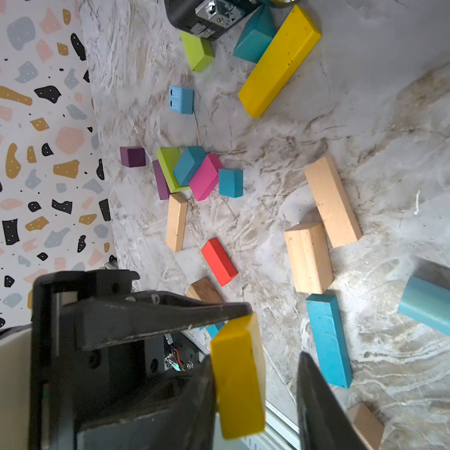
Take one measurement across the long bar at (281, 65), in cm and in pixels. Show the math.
Physical size ≈ 3.4 cm
Endpoints: (263, 54), (293, 73)
Size in the image = √((293 - 263)² + (73 - 54)²) = 36 px
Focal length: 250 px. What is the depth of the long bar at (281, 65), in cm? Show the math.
Distance = focal length · physical size / size in the image = 250 · 3.4 / 36 = 23.6 cm
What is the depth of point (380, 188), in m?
0.211
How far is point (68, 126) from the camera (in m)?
0.577
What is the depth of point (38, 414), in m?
0.110
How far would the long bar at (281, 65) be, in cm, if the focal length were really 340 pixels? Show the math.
Distance = focal length · physical size / size in the image = 340 · 3.4 / 36 = 32.1 cm
